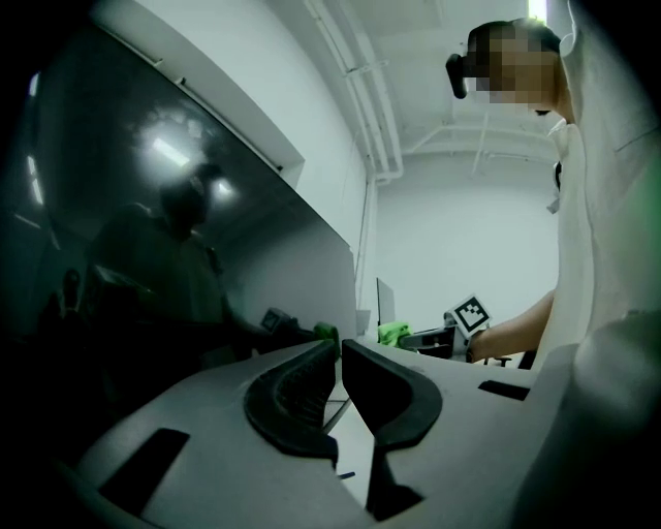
Could you estimate how far the cloth located at (392, 333) is from the camera (m)? Answer in a sentence.
Answer:
It's 0.33 m away.
Depth of the point at (433, 241) from the viewer (m)? Answer in a sentence.
Answer:
The point at (433, 241) sits about 1.63 m away.
What's the camera's distance to the point at (394, 149) (m)? Answer in a sentence.
Answer:
The depth is 1.56 m.
Can you estimate how far the point at (433, 241) is from the point at (363, 267) (m)? Answer in a sentence.
Answer:
My estimate is 0.89 m.
distance from camera to the point at (349, 332) (m)? Tell me briefly.
Answer:
Somewhere near 0.33 m.
Are the camera and the point at (387, 204) less than 1 m apart?
Answer:
no
Using depth, how far is the cloth located at (392, 333) from the point at (440, 148) (m)? Tell me briefly.
Answer:
About 2.75 m.
